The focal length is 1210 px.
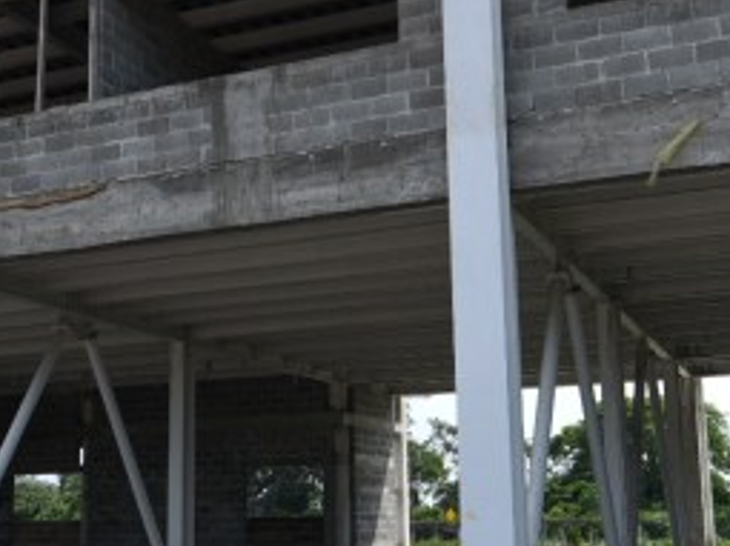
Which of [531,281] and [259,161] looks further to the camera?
[531,281]

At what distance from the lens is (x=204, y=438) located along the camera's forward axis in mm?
20858

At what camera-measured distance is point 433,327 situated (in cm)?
1589

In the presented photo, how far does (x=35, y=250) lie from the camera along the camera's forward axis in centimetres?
1104

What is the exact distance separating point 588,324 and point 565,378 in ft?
13.2

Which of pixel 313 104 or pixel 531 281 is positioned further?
pixel 531 281

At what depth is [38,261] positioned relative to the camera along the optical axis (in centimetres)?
1144

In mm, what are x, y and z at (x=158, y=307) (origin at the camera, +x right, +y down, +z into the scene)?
(-2446, 412, 14213)

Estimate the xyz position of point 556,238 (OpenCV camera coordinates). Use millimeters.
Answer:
(1788, -315, 11323)

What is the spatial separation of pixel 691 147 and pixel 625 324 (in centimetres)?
722

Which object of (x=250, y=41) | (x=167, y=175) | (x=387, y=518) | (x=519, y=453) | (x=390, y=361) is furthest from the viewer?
(x=387, y=518)

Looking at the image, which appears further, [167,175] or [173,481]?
[173,481]

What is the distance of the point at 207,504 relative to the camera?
67.2 feet

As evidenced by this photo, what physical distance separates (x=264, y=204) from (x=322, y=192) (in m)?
0.55

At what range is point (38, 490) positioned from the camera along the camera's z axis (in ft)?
159

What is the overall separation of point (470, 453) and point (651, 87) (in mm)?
3022

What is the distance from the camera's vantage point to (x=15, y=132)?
11.4 m

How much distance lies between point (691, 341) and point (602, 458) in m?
5.59

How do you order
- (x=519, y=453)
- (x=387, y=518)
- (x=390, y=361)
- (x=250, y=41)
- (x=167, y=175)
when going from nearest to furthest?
(x=519, y=453) < (x=167, y=175) < (x=250, y=41) < (x=390, y=361) < (x=387, y=518)

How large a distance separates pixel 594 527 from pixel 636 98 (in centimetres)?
2571

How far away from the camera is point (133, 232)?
10.6 metres

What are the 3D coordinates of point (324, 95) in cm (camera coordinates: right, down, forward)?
(-34, -147, 1004)

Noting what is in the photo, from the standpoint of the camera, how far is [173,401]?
15357 millimetres
